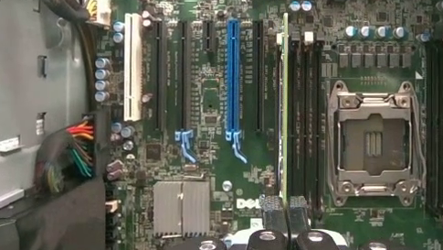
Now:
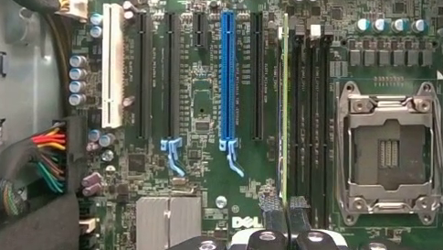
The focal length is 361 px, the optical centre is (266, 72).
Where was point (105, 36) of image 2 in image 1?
[127, 41]
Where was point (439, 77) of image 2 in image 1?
[417, 77]
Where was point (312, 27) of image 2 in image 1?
[306, 33]
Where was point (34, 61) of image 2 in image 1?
[67, 63]
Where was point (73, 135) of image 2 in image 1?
[99, 127]
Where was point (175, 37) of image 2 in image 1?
[187, 42]
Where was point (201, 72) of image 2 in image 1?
[209, 73]
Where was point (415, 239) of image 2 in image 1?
[396, 218]
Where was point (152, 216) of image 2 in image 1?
[167, 198]
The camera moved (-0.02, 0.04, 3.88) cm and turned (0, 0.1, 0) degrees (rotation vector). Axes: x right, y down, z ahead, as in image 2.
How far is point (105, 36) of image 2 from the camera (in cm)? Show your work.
Match in image 1: (127, 41)
Lens distortion: small
Corrected for the turn = (127, 41) rotated by (0, -0.1, 0) degrees = (126, 41)
Shift in x = 126 - 105 = 21 px
Pixels from centre = 126 - 266 = -140 px
Depth = (focal length * move right - pixels from centre * move ahead) / shift = (361 * (-0.02) - (-140) * 3.88) / 21 = (-7.22 - (-543.2)) / 21 = 535.98 / 21 = 25.5 cm
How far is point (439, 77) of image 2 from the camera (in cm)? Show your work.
Match in image 1: (417, 77)
Lens distortion: small
Corrected for the turn = (417, 77) rotated by (0, -0.1, 0) degrees = (416, 77)
Shift in x = 416 - 439 = -23 px
Pixels from centre = 416 - 266 = 150 px
Depth = (focal length * move right - pixels from centre * move ahead) / shift = (361 * (-0.02) - 150 * 3.88) / (-23) = (-7.22 - 582) / (-23) = -589.22 / (-23) = 25.6 cm
